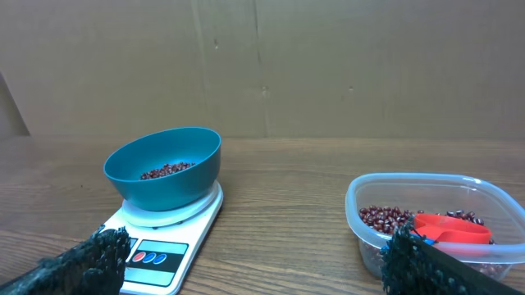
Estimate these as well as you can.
* **the red scoop approach-axis distance ahead of gripper (centimeters):** 12
* **the scale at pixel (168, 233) depth (centimeters):** 34
* **TCP to the bowl at pixel (189, 144) along tool axis (centimeters):** 35
